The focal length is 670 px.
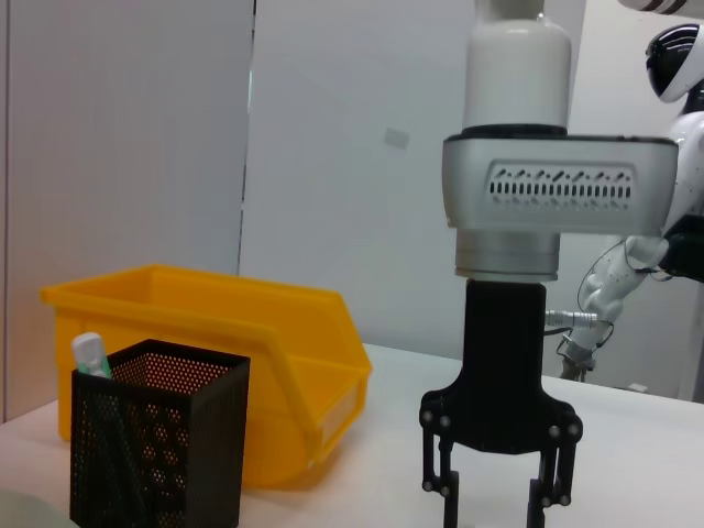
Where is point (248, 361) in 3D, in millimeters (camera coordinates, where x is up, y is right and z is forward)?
(-57, -58, 401)

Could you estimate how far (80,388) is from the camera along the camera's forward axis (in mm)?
357

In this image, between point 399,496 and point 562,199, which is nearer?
point 562,199

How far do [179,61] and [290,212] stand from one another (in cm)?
25.2

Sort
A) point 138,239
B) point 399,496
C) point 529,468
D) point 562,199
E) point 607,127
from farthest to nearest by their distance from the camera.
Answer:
point 607,127
point 138,239
point 529,468
point 399,496
point 562,199

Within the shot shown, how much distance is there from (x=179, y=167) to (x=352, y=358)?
1.046ft

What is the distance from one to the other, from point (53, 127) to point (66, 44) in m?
0.069

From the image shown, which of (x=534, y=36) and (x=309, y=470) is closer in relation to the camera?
(x=534, y=36)

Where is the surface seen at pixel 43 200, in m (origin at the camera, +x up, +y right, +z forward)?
(0.054, -0.245, 0.551)

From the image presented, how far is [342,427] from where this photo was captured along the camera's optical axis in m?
0.510

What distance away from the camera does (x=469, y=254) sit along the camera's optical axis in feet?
1.076

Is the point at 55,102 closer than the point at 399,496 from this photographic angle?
No

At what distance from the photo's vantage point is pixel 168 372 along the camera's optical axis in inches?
16.72

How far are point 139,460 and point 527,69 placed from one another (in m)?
0.275

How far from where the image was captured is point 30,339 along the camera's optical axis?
1.834 feet

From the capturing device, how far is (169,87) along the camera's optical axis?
2.312 feet

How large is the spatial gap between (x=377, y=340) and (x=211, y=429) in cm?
54.0

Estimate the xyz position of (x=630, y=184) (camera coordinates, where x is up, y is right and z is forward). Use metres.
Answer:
(0.036, 0.126, 0.297)

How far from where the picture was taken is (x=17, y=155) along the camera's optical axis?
0.518 metres

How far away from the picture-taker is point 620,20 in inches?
94.25

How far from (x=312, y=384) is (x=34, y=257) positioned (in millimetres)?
250

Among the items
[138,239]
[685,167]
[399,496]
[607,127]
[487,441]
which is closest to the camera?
[487,441]

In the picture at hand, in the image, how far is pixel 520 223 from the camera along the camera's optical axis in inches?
12.03
